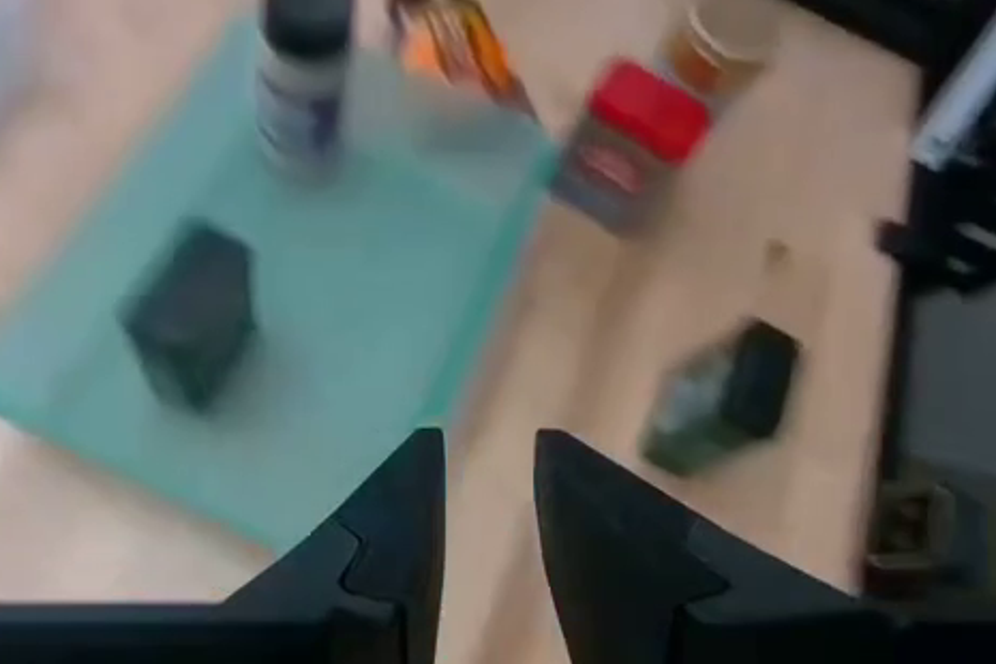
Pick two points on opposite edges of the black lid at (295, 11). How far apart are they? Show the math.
Physical size ≈ 3.9 cm
Edge pixels: (264, 11), (352, 11)
Size in pixels = 352 − 264 = 88 px
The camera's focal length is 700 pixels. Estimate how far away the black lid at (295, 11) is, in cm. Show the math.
Depth = focal length × physical size ÷ size in pixels = 700 × 3.9 ÷ 88 = 31.0 cm
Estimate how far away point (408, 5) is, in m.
0.46
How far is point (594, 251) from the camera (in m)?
0.43
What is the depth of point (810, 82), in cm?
53.5
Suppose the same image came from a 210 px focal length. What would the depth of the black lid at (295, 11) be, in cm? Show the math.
Depth = focal length × physical size ÷ size in pixels = 210 × 3.9 ÷ 88 = 9.3 cm
